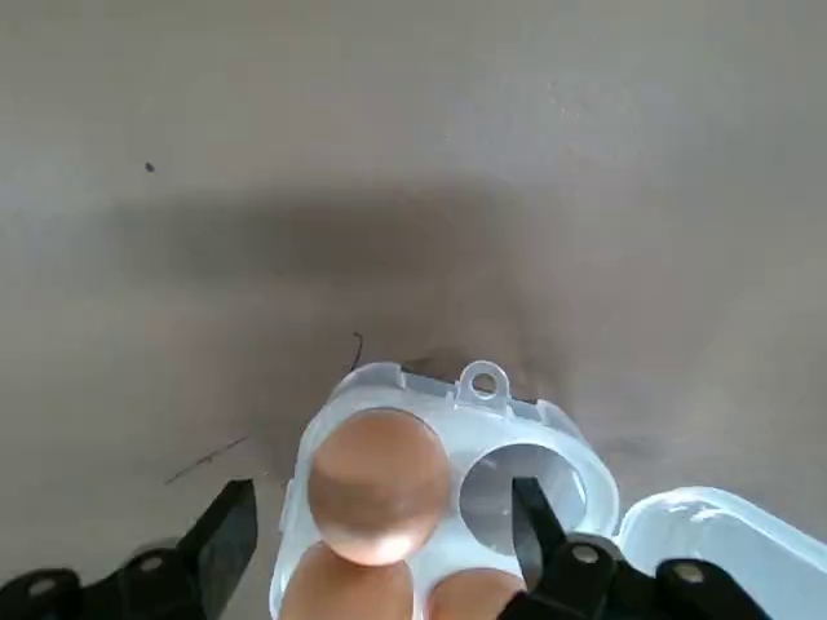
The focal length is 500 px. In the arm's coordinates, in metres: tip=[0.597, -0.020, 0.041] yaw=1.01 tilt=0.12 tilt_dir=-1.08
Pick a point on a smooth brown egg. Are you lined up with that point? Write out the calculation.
Smooth brown egg: pixel (474, 593)
Spot straight below the gripper: (387, 487)
Gap right in the picture ≈ 0.028 m
Gap up in the picture ≈ -0.037 m
Picture right, in the arm's axes = (cos(yaw), sin(yaw)) = (cos(1.01), sin(1.01)) = (0.532, 0.847)
Picture up, in the arm's axes = (-sin(yaw), cos(yaw)) = (-0.847, 0.532)
Move = gap right * picture right + gap up * picture up = 0.028 * (0.532, 0.847) + (-0.037) * (-0.847, 0.532) = (0.046, 0.004) m
New position = tip + move = (0.597, -0.020) + (0.046, 0.004) = (0.643, -0.016) m
Length of the move = sqrt(0.046^2 + 0.004^2) = 0.046 m
Lined up (within 0.02 m)? 0.046 >= 0.02, so no
